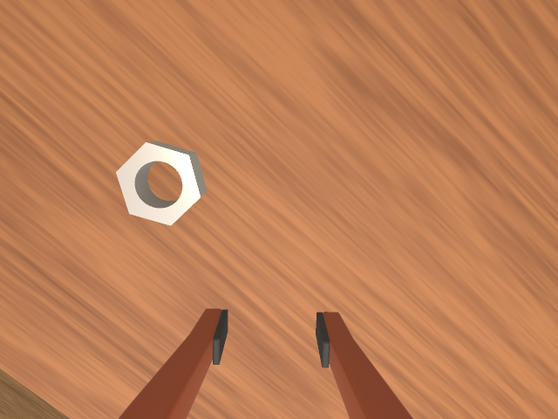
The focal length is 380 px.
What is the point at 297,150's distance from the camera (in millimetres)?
212

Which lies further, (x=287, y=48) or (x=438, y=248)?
(x=438, y=248)

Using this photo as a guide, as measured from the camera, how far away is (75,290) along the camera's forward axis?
22.7cm

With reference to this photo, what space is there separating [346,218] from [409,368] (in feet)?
0.354

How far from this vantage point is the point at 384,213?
22.0cm

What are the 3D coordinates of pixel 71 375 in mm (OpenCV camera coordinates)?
(-131, 105, 239)

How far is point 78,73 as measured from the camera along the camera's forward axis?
0.663 feet

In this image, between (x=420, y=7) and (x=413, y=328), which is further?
(x=413, y=328)

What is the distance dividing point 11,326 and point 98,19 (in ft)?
0.613

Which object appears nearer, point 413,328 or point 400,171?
point 400,171

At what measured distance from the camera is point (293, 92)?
206 millimetres

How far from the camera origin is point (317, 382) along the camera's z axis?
0.797ft

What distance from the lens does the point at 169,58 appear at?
0.660 ft

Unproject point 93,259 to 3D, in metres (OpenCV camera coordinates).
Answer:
(-0.109, 0.030, 0.223)

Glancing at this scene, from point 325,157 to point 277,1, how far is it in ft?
0.278

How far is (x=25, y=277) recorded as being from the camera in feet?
0.738

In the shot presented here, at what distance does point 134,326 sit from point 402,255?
168 millimetres
